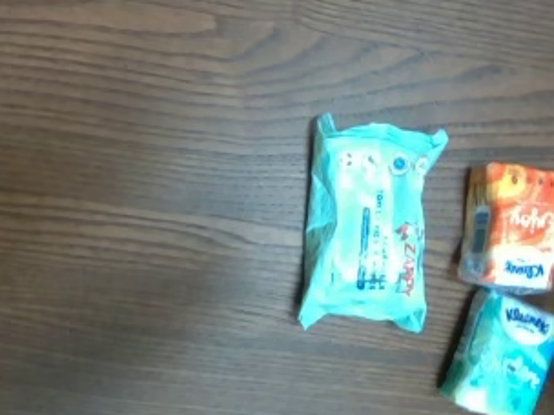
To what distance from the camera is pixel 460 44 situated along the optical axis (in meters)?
0.39

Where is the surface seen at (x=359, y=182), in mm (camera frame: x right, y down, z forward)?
(49, -14, 359)

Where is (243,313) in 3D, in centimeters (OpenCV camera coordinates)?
(-2.2, 6.7, 37.0)

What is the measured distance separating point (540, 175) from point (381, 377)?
6.32 inches

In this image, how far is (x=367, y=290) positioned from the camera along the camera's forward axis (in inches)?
14.04

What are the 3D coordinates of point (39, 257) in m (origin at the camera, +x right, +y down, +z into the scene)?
(-0.144, 0.030, 0.350)

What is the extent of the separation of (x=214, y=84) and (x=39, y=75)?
0.10m

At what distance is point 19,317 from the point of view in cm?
34.8

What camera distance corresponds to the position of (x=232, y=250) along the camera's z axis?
36.9cm

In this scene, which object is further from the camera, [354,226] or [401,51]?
[401,51]

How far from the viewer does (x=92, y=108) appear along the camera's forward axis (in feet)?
1.17

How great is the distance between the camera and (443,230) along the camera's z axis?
391mm

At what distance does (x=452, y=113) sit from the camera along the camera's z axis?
392 mm

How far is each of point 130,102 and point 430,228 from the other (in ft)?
0.68

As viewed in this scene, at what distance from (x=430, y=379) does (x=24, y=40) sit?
0.33 m

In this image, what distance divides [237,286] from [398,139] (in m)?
0.13

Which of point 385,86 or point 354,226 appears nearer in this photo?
point 354,226

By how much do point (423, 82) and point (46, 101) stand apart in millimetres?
235

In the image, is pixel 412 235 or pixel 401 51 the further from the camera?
pixel 401 51

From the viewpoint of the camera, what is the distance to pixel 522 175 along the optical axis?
36.9 centimetres

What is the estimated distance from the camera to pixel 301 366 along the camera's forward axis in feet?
1.23
